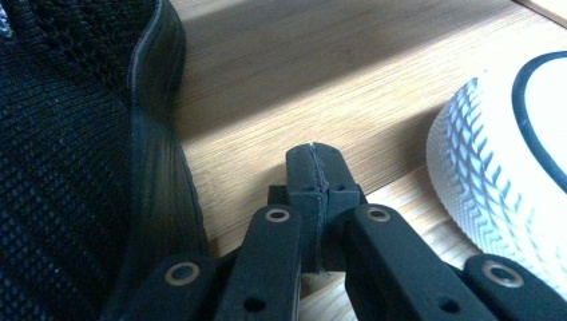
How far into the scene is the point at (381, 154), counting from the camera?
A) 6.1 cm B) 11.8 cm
B) 11.8 cm
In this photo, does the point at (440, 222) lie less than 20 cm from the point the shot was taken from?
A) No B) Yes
B) Yes
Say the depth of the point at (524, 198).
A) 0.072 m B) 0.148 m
A) 0.072 m
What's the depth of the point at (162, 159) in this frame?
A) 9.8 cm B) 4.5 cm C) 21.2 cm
A) 9.8 cm
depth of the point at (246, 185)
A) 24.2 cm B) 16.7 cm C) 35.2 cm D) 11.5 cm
D) 11.5 cm
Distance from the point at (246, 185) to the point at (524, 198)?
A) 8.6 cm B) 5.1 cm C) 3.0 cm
A) 8.6 cm
